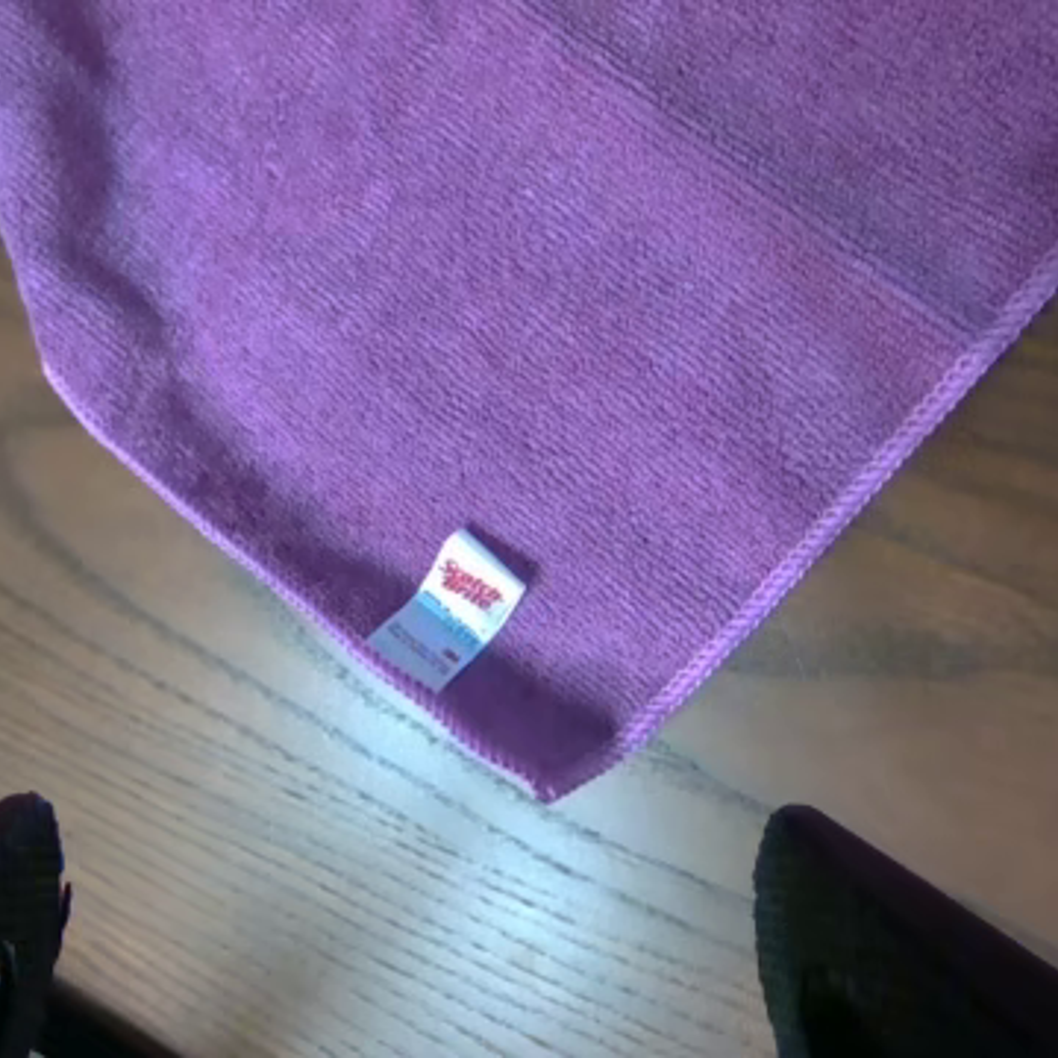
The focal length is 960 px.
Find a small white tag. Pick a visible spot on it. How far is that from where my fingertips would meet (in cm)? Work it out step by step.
Where the fingertips would meet: at (400, 874), depth ≈ 9.5 cm
Small white tag: at (442, 630), depth ≈ 22.2 cm
Forward = object depth − fingertip depth = 22.2 − 9.5 = 12.7 cm
Right of the fingertips ≈ 0.9 cm
Down from the fingertips ≈ -1.0 cm
Straight-line distance = √(forward² + right² + down²) = √(12.7² + 0.9² + (-1.0)²) = 12.8 cm
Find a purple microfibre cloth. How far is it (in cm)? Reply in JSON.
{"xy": [551, 277], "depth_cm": 20.4}
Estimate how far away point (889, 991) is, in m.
0.070
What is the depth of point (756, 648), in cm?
20.0
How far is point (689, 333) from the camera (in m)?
0.194
